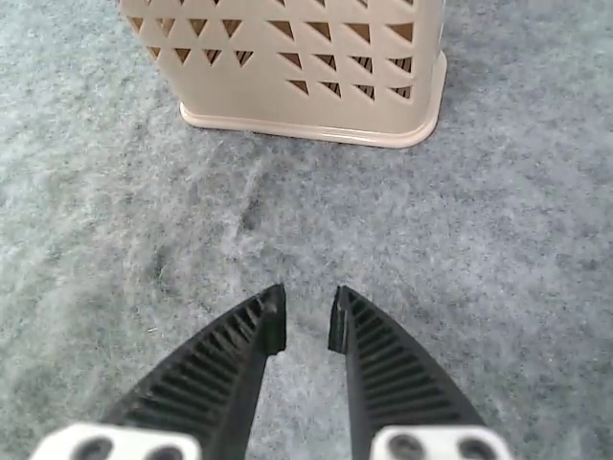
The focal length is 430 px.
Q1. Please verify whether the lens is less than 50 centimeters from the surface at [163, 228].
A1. Yes.

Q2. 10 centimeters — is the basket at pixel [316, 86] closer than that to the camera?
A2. No.

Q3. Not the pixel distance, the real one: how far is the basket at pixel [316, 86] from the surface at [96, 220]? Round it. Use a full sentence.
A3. The distance of the basket at pixel [316, 86] from the surface at [96, 220] is about 13 centimeters.

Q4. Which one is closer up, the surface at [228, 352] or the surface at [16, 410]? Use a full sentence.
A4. Measured from the camera, the closer of the surface at [228, 352] and the surface at [16, 410] is the surface at [228, 352].

